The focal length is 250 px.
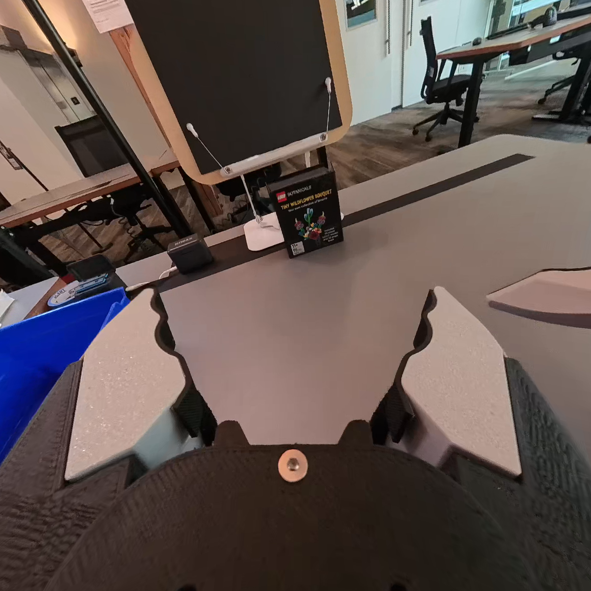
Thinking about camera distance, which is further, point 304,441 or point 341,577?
point 304,441

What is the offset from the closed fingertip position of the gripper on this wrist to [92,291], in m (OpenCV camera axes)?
(-0.398, 0.001, 0.344)

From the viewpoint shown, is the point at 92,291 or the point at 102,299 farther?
the point at 92,291

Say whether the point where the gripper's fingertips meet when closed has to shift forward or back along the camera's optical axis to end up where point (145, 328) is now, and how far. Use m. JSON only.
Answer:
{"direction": "back", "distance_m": 0.053}

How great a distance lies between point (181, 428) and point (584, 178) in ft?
2.326

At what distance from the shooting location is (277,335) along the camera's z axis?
1.152ft

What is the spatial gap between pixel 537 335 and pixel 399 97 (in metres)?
5.429

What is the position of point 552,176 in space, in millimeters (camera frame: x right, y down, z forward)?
(490, -227, 473)

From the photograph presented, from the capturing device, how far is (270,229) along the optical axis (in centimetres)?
59.3

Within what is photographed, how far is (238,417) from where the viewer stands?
27.8cm

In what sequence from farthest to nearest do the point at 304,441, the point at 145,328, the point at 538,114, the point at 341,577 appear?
the point at 538,114 → the point at 304,441 → the point at 145,328 → the point at 341,577

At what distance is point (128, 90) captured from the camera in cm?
400.7

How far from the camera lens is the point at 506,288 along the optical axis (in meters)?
0.114

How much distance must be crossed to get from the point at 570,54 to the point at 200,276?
421.2 centimetres

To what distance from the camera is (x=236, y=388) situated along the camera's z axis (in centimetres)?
30.5

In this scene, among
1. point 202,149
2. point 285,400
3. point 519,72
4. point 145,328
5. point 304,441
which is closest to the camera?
point 145,328

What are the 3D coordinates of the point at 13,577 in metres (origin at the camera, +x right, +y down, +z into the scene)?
(-0.045, 0.045, 0.040)

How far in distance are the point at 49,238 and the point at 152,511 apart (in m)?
5.326

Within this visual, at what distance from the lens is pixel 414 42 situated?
149.77 inches

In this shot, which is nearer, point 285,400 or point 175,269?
point 285,400

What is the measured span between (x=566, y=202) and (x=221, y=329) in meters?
0.598

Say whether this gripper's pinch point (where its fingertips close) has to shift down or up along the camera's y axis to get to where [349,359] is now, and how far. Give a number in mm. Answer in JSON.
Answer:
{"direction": "down", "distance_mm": 87}

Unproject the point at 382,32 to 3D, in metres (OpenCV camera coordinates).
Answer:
(1.277, -3.868, 3.642)

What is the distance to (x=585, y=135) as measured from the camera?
6.569 feet

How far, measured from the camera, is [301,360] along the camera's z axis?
0.312 meters

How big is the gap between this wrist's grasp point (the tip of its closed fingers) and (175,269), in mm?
482

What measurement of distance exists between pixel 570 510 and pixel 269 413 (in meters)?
0.257
